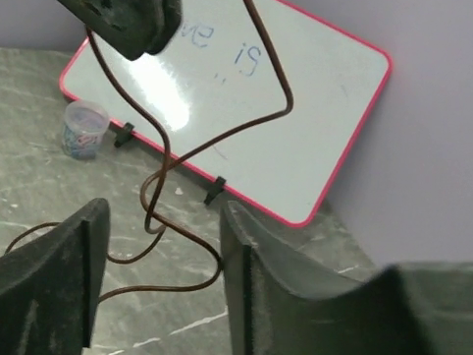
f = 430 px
The estimated length of the small cup is 78 mm.
To grasp the small cup, the gripper must open about 53 mm.
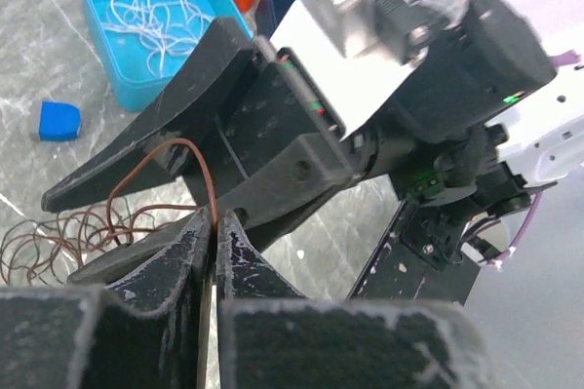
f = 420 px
To grasp the small blue block, the gripper must open about 45 mm.
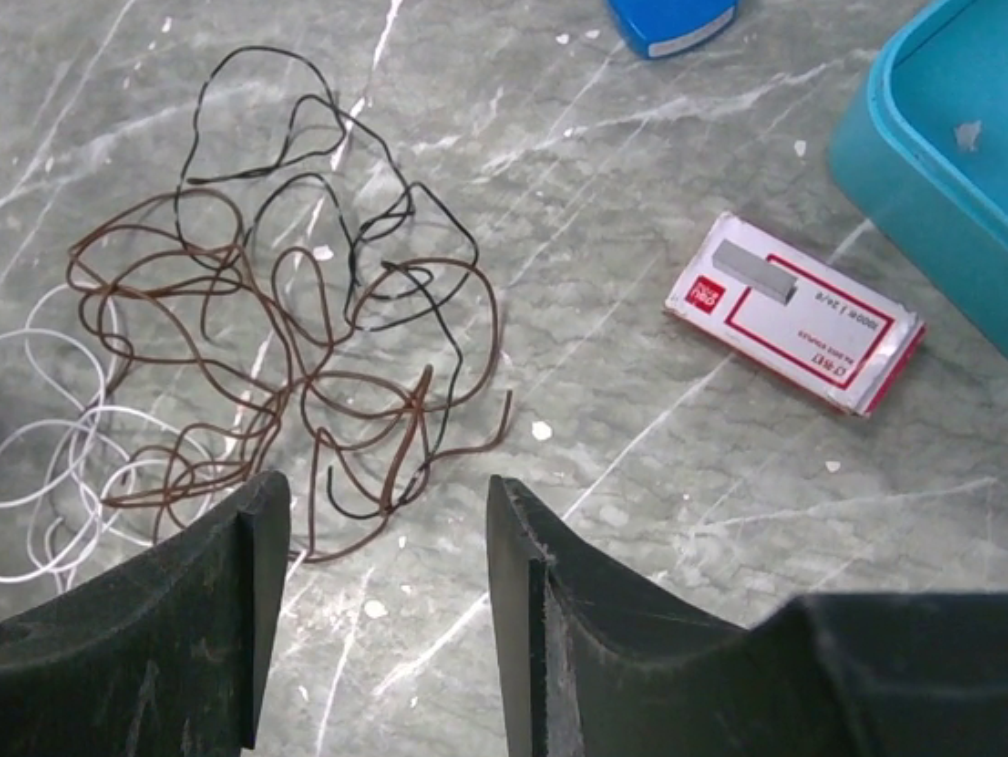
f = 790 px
To grasp the small red-and-white box, the gripper must open about 38 mm.
